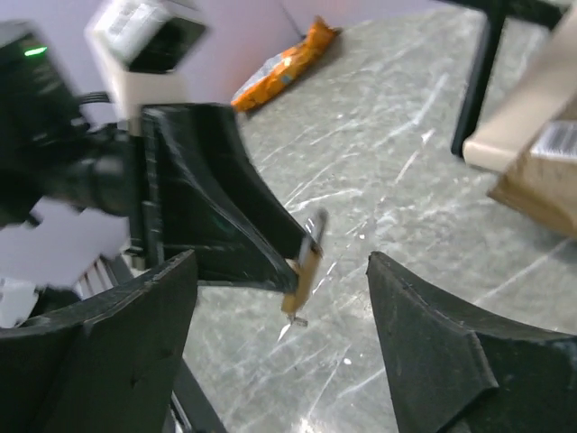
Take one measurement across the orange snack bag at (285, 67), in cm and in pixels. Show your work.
Real size ≈ 6.3 cm
Endpoints: (275, 56), (295, 78)
Size in the image = sqrt((295 - 275)^2 + (78 - 56)^2) = 30 px
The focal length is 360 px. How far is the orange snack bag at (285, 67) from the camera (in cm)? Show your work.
Depth = focal length * real size / size in the image = 360 * 6.3 / 30 = 75.6 cm
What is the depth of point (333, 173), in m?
0.52
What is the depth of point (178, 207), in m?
0.20
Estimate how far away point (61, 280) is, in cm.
74.9
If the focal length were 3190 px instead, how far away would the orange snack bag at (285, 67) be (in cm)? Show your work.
Depth = focal length * real size / size in the image = 3190 * 6.3 / 30 = 669.9 cm
